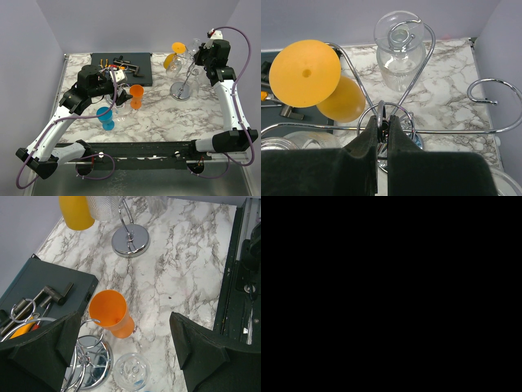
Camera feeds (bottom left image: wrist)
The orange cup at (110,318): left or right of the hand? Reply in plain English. For alignment with the orange cup at (110,318), the direction of travel is left.
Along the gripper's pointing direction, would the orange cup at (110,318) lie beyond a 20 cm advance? nope
